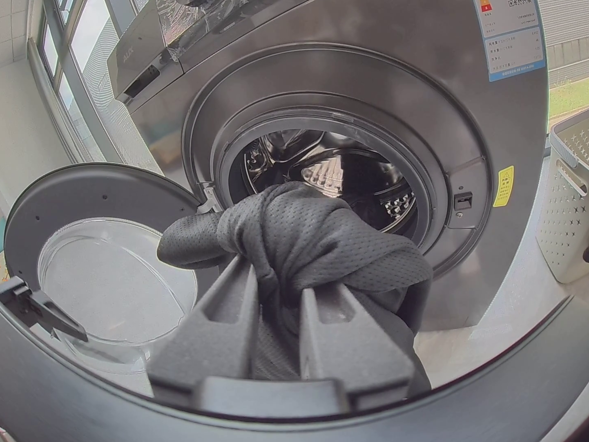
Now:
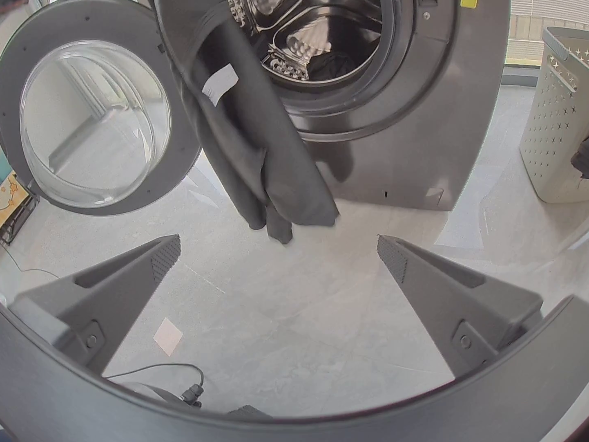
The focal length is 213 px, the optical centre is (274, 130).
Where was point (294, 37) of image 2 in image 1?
[309, 170]
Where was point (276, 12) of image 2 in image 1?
[290, 148]
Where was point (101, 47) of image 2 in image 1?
[121, 226]
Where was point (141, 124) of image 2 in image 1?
[168, 296]
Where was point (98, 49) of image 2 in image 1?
[118, 228]
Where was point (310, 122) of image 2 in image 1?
hidden
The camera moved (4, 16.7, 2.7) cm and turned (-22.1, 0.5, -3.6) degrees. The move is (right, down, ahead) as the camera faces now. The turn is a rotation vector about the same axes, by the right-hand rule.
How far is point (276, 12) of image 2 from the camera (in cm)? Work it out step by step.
Same point in image 1: (290, 148)
Lens distortion: too large to triangulate
Depth by eye ≈ 57.6 cm
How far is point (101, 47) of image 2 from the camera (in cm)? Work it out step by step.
Same point in image 1: (121, 226)
Lens distortion: too large to triangulate
Depth by eye ≈ 28.8 cm
